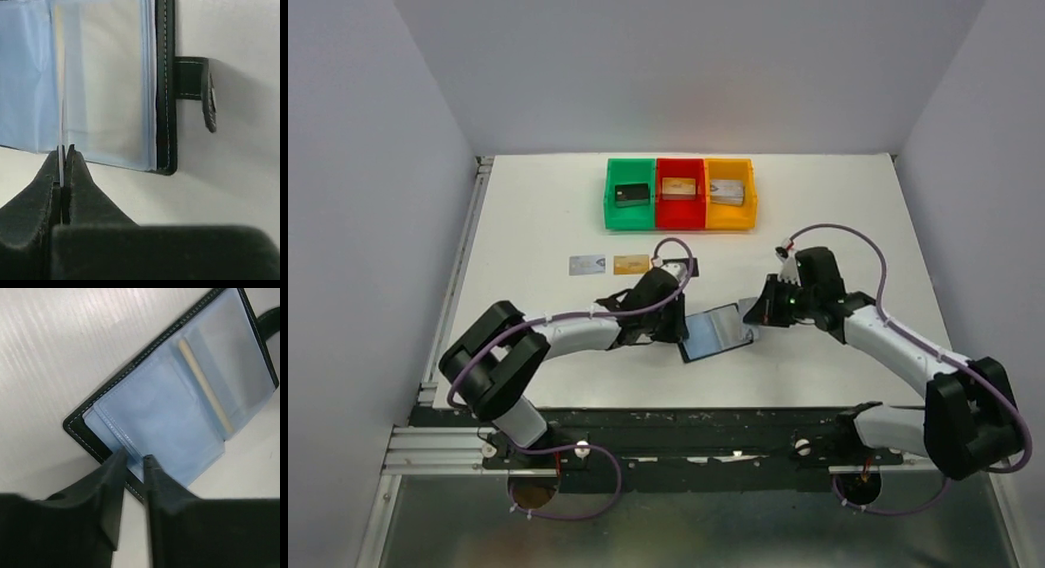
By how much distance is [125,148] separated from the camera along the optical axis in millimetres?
212

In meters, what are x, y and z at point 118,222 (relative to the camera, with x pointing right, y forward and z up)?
(-0.005, 0.081, -0.017)

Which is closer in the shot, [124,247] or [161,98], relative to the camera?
[124,247]

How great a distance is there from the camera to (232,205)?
7.74 inches

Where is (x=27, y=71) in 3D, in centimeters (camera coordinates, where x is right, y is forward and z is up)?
(-7.0, 22.3, 4.2)

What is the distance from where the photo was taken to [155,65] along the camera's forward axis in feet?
0.617

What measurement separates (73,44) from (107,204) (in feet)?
0.437

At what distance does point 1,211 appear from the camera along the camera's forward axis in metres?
0.086

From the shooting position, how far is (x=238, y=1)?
165 mm

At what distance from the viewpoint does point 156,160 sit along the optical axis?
0.668ft

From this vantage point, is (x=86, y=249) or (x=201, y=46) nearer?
(x=86, y=249)

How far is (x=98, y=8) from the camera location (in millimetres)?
191

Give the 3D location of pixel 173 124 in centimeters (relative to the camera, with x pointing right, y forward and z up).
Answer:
(1.6, 19.4, 0.8)

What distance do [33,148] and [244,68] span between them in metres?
0.142

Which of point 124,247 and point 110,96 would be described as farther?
point 110,96

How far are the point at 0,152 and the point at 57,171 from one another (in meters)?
0.171

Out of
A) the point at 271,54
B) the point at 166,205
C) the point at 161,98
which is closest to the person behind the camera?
the point at 271,54

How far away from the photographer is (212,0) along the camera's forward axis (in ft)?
0.558

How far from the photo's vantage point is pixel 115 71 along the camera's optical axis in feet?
0.648

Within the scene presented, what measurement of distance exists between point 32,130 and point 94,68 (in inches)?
2.67

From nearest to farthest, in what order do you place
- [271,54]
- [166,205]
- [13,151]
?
[271,54] < [166,205] < [13,151]

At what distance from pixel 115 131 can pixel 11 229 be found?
140mm

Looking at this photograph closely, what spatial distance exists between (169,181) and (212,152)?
3.0cm
